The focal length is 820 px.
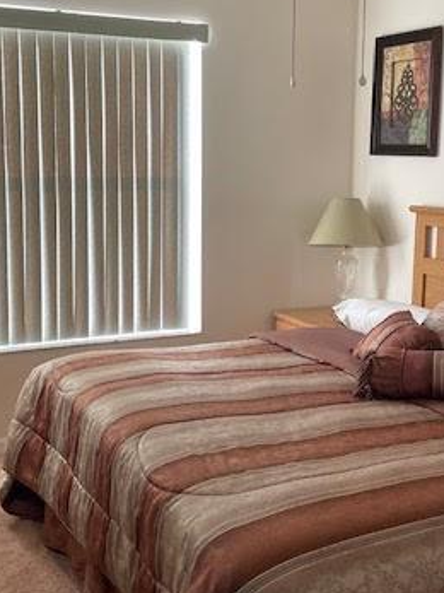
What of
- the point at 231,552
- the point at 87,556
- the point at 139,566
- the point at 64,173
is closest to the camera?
the point at 231,552

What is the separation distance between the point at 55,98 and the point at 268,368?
1699 millimetres

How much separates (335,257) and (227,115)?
1.03 meters

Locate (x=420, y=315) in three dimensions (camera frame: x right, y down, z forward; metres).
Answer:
(0.82, 0.08, 3.40)

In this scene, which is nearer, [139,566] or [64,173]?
[139,566]

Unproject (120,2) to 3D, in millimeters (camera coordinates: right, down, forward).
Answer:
(-485, -1402, 3904)

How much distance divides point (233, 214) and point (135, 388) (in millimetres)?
1751

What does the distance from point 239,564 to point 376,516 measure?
35cm

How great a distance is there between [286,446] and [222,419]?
0.87 feet

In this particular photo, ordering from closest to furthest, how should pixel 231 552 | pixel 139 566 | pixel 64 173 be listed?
pixel 231 552
pixel 139 566
pixel 64 173

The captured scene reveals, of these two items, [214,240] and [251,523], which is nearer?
[251,523]

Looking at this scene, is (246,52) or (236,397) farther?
(246,52)

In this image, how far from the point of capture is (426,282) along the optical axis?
4003 mm

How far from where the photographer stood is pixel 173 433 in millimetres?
2398

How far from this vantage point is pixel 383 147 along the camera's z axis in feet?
14.2

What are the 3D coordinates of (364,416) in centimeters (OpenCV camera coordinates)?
(45, 37, 259)

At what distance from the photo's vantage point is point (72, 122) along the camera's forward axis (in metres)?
3.90

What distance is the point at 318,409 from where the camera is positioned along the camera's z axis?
265 cm

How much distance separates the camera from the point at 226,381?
293 cm

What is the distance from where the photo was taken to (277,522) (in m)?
1.87

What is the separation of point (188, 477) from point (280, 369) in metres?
1.04

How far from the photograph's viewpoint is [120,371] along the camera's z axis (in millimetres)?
3010

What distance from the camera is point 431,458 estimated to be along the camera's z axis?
87.7 inches
